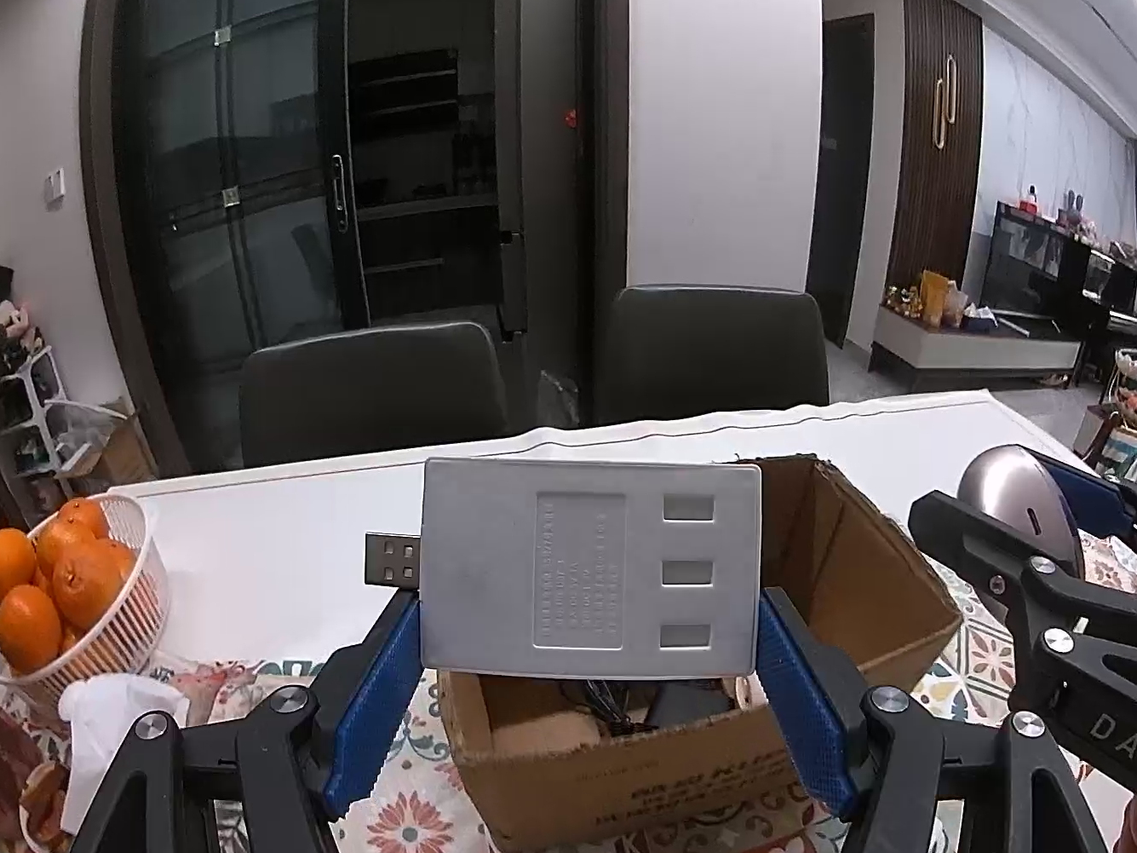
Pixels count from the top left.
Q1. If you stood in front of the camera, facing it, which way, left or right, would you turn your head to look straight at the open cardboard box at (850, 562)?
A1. Left.

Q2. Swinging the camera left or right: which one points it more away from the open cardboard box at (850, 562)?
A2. Left.

